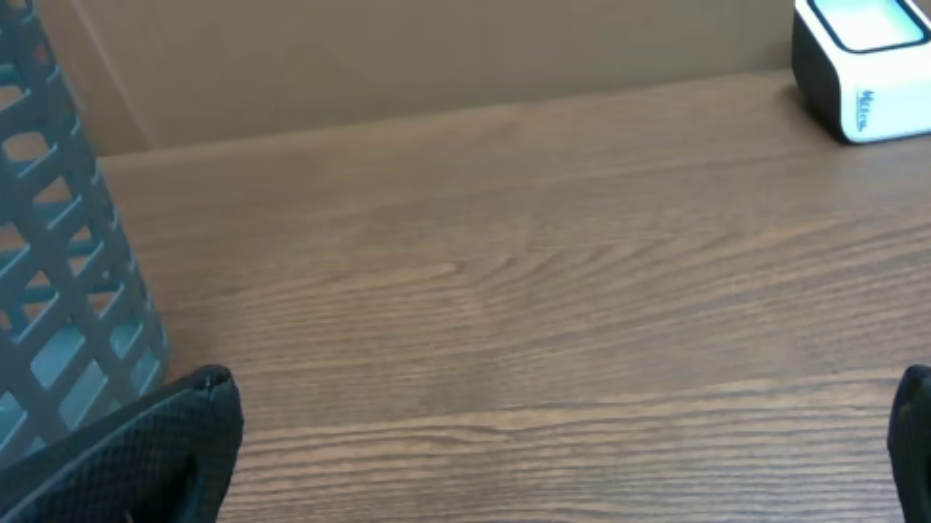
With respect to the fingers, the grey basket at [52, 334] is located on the left.
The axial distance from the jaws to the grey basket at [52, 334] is 11.0 cm.
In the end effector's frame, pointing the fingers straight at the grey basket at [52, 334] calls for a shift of 18.8 cm to the left and 8.1 cm down.
